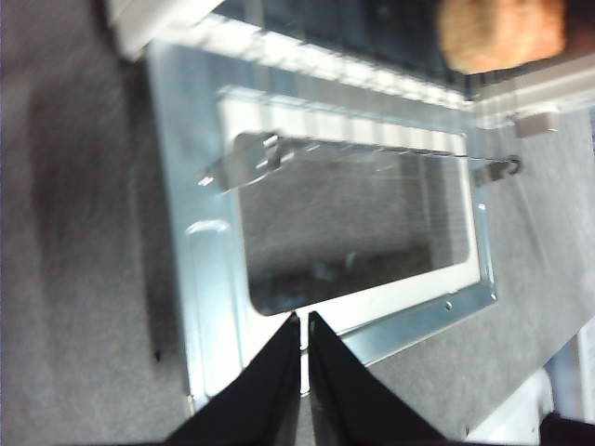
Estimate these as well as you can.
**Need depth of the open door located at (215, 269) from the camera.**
17.7 cm

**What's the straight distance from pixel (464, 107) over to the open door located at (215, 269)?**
27.2 cm

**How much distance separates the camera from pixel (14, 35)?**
17.2 cm

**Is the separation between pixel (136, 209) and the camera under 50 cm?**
yes

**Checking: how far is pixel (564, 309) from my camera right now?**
62.7 cm

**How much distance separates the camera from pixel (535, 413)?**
51.4 cm

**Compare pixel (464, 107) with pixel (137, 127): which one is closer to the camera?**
pixel (137, 127)

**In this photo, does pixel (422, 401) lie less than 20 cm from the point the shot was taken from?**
no

